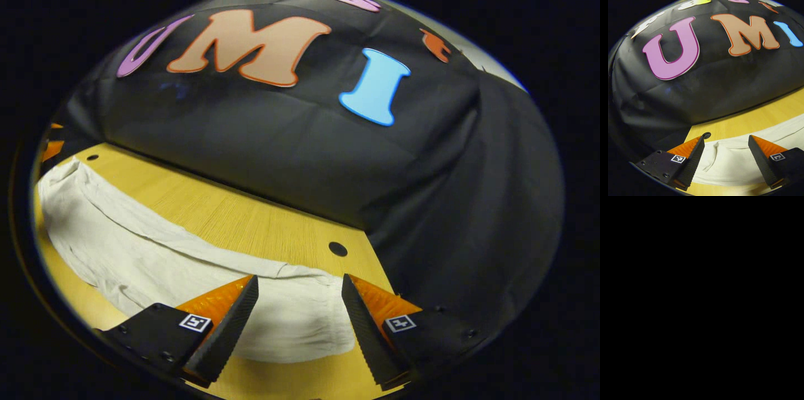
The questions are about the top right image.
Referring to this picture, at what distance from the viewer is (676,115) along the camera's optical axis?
18.01 inches

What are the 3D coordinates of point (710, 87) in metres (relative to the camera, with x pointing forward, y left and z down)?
(0.388, -0.019, -0.053)

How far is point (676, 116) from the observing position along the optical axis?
1.515ft

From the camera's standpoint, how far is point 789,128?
167mm

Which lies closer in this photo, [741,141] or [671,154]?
[671,154]

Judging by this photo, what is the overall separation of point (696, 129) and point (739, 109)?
0.901ft

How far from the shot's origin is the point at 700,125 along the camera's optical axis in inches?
19.13

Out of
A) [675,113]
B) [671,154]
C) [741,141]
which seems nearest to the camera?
[671,154]

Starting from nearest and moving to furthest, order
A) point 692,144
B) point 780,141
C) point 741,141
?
point 692,144 < point 780,141 < point 741,141

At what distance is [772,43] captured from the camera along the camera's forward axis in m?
0.258

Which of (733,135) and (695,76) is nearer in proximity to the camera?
(733,135)

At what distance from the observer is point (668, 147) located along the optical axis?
514 mm

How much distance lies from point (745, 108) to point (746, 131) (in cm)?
16.8

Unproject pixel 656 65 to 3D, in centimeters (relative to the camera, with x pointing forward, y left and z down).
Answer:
(34.0, 24.8, -17.3)

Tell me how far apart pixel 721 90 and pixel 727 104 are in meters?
0.089

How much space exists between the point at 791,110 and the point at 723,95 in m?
0.335

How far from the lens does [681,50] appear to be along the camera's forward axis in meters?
0.317

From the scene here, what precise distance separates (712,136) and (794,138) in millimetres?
326

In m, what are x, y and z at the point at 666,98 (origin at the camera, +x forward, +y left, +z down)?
(0.412, 0.204, 0.003)

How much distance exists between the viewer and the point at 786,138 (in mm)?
144

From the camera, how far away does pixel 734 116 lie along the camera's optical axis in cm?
42.4

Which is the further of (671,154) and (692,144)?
(692,144)

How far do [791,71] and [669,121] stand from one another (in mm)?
791
